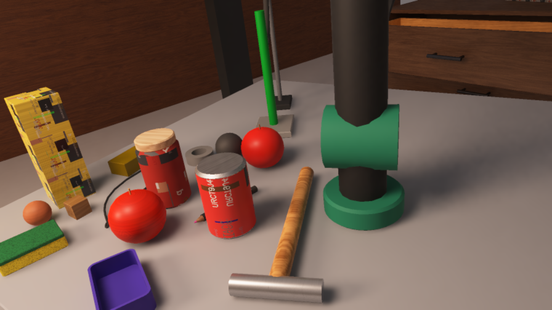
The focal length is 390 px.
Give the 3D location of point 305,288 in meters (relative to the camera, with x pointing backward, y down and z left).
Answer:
(-0.444, 0.151, -0.033)

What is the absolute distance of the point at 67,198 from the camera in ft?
2.359

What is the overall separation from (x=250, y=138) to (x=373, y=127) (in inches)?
11.06

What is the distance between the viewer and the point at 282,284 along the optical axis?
45.1 cm

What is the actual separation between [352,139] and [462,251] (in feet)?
0.656

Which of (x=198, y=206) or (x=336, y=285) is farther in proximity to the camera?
(x=198, y=206)

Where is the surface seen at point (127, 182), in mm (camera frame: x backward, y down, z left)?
(-775, 55, 293)

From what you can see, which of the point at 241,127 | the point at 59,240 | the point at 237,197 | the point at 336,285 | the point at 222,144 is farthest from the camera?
the point at 241,127

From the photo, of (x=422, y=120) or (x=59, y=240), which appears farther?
(x=422, y=120)

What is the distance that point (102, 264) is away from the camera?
0.524 metres

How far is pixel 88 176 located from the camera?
0.735 metres

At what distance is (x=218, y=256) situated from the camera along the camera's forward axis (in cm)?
54.6

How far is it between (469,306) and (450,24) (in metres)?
1.230

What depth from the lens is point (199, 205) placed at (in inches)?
26.37

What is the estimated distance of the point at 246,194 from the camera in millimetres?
562

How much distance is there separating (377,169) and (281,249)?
170 millimetres

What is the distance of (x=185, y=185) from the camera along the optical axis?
2.204 ft

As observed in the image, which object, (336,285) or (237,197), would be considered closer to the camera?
(336,285)

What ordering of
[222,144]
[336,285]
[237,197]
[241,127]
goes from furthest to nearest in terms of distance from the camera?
[241,127] > [222,144] > [237,197] > [336,285]

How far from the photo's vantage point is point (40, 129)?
0.660m

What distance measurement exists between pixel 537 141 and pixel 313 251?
503mm

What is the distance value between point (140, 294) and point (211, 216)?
13.6cm

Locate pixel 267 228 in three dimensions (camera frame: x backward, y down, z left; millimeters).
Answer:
(-590, 111, 13)
